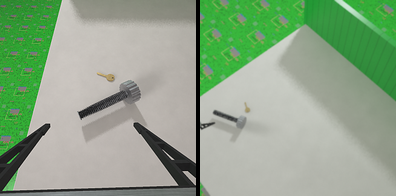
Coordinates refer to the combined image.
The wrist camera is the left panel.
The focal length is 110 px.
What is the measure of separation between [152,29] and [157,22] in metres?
0.042

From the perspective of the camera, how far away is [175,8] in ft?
1.279

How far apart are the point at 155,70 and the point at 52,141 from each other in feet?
0.969

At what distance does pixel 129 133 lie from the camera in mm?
217

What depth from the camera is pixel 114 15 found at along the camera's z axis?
1.210 feet

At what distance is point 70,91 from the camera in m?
0.251

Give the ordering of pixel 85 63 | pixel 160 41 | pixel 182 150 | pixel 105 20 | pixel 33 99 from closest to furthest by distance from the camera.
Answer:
pixel 182 150
pixel 85 63
pixel 160 41
pixel 105 20
pixel 33 99

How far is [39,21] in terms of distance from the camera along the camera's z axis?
1.447 m

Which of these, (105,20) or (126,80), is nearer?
(126,80)

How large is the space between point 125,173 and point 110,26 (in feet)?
1.301

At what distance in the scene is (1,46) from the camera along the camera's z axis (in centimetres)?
125.8

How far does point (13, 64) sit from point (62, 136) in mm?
1356

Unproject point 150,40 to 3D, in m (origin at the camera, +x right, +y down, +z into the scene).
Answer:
(0.156, -0.172, 0.324)

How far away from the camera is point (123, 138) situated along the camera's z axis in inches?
8.42

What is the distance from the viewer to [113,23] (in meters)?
0.352

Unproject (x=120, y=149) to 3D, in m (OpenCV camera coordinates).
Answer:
(0.043, 0.099, 0.206)

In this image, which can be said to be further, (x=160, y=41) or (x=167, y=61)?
(x=160, y=41)
